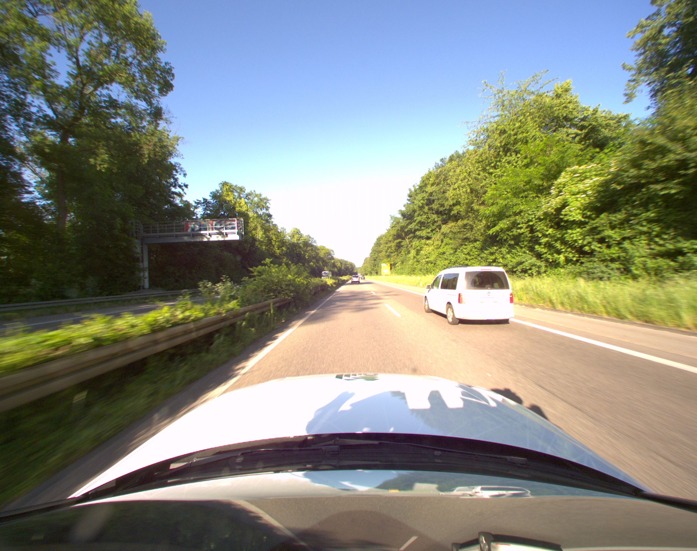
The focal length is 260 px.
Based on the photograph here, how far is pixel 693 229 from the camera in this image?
927cm

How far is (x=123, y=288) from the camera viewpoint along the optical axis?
72.4ft

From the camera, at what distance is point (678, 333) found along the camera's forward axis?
6555 mm

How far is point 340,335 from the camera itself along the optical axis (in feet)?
22.2

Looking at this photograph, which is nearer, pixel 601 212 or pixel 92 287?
pixel 601 212

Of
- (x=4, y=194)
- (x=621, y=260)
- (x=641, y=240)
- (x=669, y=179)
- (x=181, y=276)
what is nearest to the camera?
(x=669, y=179)

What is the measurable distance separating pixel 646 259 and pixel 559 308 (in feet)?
12.5

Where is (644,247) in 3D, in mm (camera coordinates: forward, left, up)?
(10620, -11878, 1047)

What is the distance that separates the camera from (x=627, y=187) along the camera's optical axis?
11275mm

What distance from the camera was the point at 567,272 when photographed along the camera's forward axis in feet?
46.8

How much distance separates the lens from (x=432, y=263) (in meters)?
40.4

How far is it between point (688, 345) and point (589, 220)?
9.70 m

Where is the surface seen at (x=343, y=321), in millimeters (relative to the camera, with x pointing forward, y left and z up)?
(8825, 332, -1599)

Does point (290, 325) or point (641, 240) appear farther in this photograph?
point (641, 240)

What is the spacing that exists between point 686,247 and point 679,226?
3.21 ft

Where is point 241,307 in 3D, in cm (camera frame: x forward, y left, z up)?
(660, 284, -83)

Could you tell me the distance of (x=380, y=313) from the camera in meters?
10.7

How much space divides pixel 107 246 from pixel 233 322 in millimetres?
22166

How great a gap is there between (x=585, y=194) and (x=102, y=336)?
18.2 meters

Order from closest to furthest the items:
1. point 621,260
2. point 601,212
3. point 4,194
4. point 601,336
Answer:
point 601,336 → point 621,260 → point 601,212 → point 4,194

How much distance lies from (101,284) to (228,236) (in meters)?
10.1

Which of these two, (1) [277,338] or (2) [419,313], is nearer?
(1) [277,338]

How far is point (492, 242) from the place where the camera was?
23.0 m
